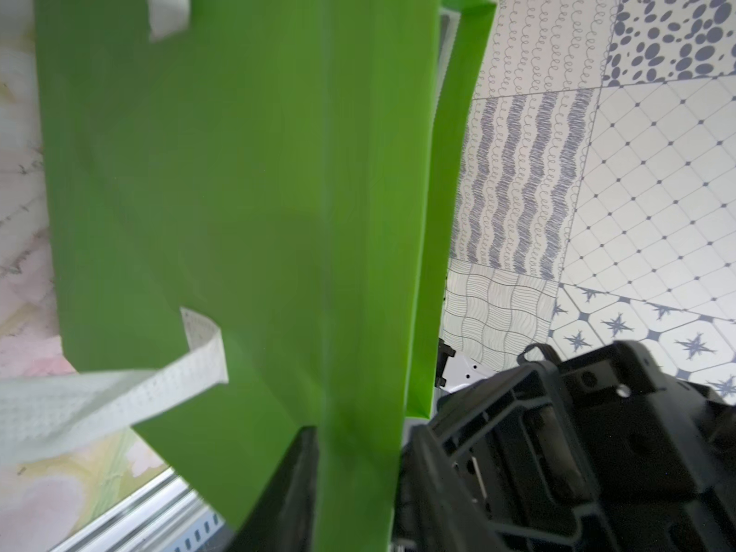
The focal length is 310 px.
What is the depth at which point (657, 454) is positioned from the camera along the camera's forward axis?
0.340 feet

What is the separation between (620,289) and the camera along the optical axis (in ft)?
2.015

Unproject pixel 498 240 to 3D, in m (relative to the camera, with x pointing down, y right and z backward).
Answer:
(-0.080, 0.308, -0.737)

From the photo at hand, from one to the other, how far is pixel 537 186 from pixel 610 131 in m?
0.140

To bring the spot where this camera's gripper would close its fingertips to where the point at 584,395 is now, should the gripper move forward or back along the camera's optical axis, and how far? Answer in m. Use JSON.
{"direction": "forward", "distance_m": 0.030}

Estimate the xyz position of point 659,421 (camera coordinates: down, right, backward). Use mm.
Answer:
(45, 97, -105)

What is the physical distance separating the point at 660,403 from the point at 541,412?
0.120 feet

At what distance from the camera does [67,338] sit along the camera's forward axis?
0.724 feet

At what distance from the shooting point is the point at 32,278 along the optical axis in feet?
0.713

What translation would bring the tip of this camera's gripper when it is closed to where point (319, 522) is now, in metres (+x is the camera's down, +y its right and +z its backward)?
(0.031, -0.015, -0.012)

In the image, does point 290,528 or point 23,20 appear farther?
point 23,20

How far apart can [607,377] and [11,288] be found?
0.352 m

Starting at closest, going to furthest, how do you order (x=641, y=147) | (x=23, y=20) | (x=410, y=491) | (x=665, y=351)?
(x=410, y=491) < (x=23, y=20) < (x=641, y=147) < (x=665, y=351)

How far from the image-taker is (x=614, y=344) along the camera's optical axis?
123 millimetres

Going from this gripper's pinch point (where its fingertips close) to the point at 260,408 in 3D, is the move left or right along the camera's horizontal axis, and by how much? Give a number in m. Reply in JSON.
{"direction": "left", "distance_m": 0.039}

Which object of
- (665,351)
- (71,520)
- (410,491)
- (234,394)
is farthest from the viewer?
(665,351)

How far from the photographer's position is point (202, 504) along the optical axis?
37.3 cm

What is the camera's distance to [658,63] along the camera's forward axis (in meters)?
0.500

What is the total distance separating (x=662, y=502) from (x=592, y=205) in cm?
64.2

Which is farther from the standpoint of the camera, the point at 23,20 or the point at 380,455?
the point at 23,20

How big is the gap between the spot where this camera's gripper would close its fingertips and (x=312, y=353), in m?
0.030

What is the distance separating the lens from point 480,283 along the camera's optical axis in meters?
0.797

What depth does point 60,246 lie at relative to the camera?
0.203 metres

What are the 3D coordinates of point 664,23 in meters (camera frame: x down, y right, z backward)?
(-0.371, 0.466, -0.484)

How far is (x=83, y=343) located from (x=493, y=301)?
77.1 centimetres

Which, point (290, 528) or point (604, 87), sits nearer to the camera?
point (290, 528)

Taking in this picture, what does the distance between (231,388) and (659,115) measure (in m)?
0.727
